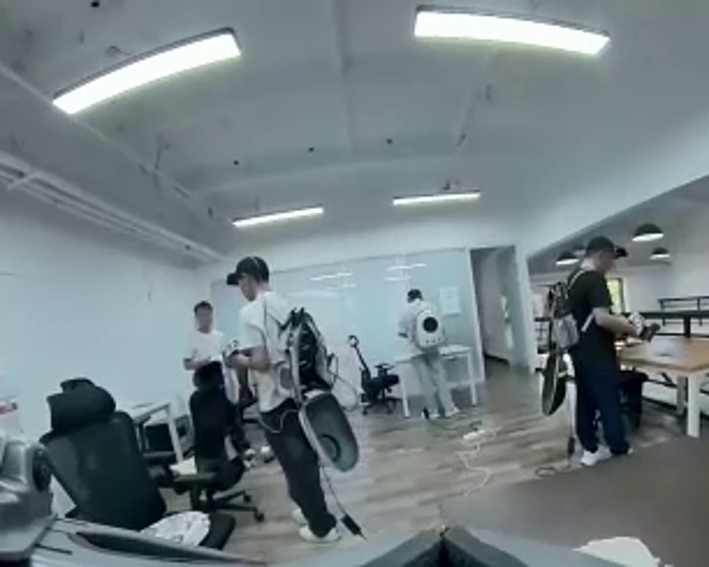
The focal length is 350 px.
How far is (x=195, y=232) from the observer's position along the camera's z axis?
18.387ft

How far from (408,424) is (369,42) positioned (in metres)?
3.88

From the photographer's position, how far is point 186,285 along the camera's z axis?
553.1cm

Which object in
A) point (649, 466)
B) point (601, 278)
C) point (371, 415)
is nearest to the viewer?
point (649, 466)

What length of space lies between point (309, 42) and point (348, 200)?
2.99 meters

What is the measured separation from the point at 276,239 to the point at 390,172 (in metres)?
2.07

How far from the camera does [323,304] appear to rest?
5642 millimetres

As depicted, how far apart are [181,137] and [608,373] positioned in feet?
15.66

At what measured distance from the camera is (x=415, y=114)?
4.09 meters

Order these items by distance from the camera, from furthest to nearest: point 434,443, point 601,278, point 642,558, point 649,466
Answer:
point 434,443 → point 601,278 → point 649,466 → point 642,558

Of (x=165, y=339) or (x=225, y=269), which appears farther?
(x=225, y=269)

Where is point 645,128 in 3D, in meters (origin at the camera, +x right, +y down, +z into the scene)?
(2.661, -1.678, 2.594)

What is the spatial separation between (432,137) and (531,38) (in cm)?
286.3

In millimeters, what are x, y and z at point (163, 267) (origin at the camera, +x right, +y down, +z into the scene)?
(-2772, -298, 5085)

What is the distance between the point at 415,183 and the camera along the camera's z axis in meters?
5.71

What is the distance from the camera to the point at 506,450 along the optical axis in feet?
8.05

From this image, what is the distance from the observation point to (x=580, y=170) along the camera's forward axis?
12.423ft

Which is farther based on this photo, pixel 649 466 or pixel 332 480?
pixel 332 480

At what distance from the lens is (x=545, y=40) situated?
68.97 inches

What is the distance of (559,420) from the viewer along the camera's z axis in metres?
2.84

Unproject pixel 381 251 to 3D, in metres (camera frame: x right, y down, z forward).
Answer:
(0.415, -0.525, 5.697)

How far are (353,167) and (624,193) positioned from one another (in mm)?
3528

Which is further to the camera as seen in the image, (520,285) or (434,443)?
(520,285)
